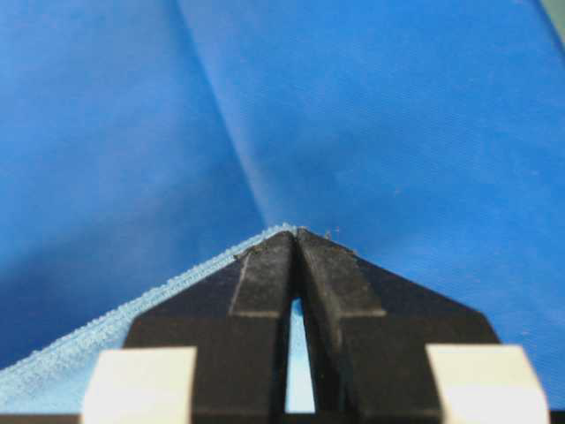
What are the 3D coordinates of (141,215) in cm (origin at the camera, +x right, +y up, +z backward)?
(-6.0, 0.2, -25.0)

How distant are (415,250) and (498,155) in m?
0.062

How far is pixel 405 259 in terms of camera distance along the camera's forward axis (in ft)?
0.828

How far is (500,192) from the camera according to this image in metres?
0.262

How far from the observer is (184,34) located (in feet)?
0.895

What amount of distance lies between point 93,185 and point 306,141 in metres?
0.097

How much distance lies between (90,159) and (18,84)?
5.0 cm

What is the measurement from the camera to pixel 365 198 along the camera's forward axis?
258 millimetres

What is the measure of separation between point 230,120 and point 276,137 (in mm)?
22

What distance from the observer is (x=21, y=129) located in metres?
0.257

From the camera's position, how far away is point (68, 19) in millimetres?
271

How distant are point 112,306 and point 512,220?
0.180 metres

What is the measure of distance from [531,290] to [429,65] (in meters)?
0.114

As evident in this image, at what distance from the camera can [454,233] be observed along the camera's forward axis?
25.6 centimetres

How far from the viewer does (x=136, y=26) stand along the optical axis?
0.272 metres

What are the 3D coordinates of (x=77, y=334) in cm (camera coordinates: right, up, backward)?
(-8.2, -4.7, -23.4)

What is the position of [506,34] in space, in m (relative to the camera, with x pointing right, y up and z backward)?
(0.112, 0.091, -0.282)

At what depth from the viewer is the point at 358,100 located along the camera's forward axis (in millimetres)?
270
